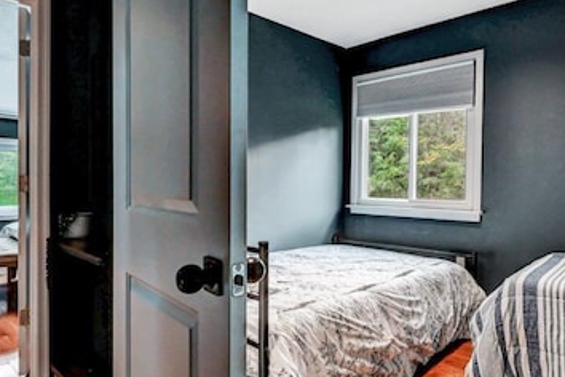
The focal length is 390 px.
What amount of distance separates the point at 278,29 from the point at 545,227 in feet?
8.15

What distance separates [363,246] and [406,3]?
1962mm

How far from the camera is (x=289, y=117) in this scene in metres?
3.27

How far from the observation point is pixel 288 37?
325 centimetres

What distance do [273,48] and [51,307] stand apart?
2252 millimetres

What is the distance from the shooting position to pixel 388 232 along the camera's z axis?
3.35 meters

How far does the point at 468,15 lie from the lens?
9.09 feet

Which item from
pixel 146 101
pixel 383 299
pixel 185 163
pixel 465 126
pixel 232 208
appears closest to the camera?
pixel 232 208

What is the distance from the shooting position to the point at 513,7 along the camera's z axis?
2.54m

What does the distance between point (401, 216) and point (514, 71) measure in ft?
4.62

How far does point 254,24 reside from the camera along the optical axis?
10.0ft

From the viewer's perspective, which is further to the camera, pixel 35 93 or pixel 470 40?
pixel 470 40

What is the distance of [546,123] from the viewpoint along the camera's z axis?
2390 millimetres

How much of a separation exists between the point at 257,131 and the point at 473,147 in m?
1.65

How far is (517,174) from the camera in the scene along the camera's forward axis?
99.7 inches

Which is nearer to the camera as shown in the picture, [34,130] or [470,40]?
[34,130]

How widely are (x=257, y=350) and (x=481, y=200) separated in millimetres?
2050

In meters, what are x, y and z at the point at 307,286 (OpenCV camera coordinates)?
(0.15, 0.51, 2.08)

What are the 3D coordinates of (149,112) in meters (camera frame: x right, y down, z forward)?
(-0.33, -0.20, 1.06)

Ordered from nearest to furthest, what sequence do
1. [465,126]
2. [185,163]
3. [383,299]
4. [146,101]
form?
[185,163], [146,101], [383,299], [465,126]

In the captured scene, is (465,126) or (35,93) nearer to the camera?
(35,93)

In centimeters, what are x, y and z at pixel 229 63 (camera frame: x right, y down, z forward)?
(-9, -23, 75)

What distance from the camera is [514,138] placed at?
8.37 ft
